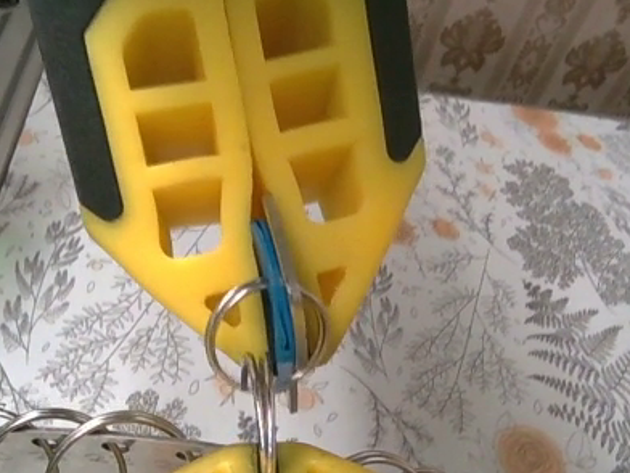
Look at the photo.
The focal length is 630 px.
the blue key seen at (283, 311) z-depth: 3.5 inches
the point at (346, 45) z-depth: 3.6 inches
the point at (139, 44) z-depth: 3.4 inches
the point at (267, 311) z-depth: 3.6 inches
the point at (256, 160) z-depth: 3.6 inches
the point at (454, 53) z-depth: 26.4 inches
